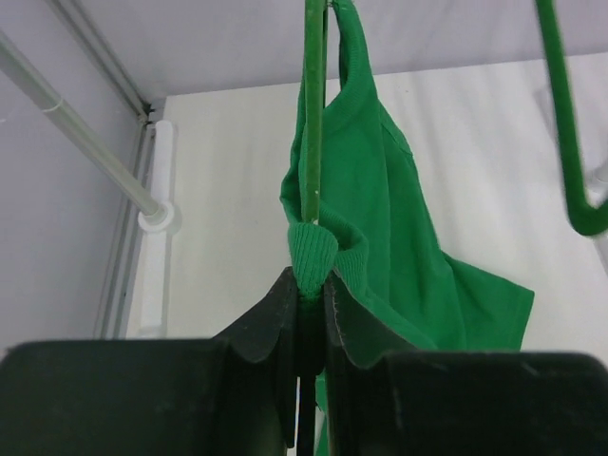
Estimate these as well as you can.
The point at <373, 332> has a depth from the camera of 83 mm.
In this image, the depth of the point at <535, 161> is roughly 556 mm.
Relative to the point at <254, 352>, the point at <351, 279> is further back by 90 mm.
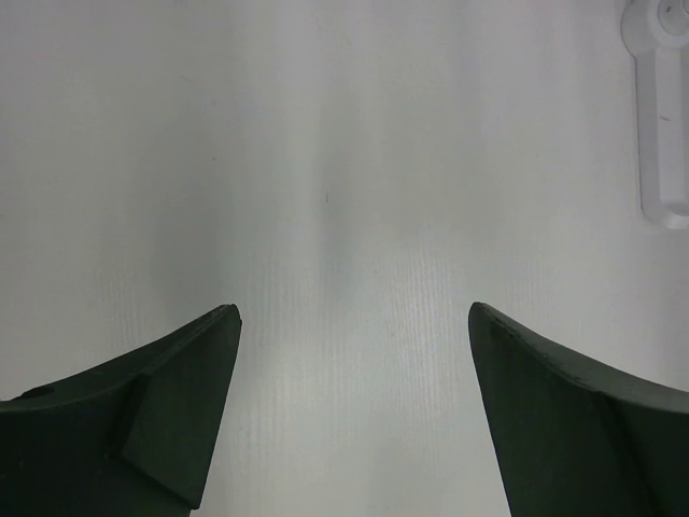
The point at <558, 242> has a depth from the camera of 365 mm.
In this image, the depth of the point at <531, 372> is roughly 96 mm.
